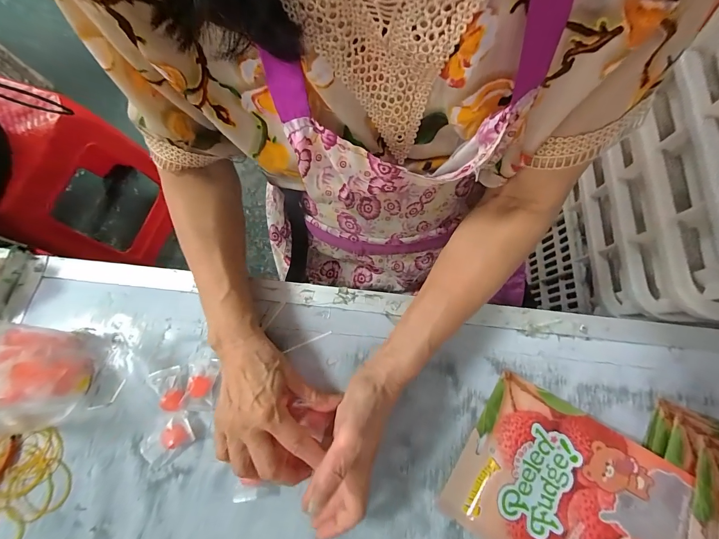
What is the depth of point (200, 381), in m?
0.323
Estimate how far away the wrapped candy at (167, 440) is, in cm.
31.6
